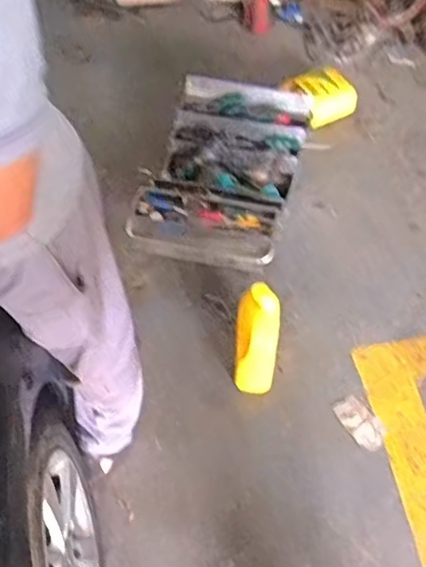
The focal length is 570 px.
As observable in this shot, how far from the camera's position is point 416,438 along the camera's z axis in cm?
144.2

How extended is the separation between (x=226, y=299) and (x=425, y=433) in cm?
62.7

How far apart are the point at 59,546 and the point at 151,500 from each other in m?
0.403

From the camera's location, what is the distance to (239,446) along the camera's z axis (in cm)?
141.1

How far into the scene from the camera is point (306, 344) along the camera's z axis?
1631mm

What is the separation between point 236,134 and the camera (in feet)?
6.105

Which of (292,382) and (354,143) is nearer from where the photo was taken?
(292,382)

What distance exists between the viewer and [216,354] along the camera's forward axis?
63.90 inches

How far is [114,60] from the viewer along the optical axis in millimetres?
2376

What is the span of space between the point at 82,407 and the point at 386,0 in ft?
6.039

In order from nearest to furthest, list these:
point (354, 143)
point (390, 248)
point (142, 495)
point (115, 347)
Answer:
point (115, 347), point (142, 495), point (390, 248), point (354, 143)

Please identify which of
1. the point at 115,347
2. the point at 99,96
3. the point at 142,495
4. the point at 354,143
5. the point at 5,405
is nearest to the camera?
the point at 5,405

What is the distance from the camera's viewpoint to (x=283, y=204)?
1.700m

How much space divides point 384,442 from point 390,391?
141 mm

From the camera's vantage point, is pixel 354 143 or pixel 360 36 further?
pixel 360 36

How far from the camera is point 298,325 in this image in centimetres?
164.3

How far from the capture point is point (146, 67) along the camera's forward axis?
2.369 metres

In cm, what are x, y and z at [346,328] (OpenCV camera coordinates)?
(37.4, 13.2, 165.0)

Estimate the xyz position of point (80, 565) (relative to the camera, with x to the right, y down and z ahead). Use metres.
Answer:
(-0.265, 0.570, 1.071)

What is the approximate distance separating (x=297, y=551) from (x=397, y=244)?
0.953 m

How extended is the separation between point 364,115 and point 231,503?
133.3 centimetres

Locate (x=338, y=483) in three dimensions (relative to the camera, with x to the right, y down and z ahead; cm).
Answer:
(30.1, 48.2, 135.1)

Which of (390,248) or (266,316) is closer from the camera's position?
(266,316)
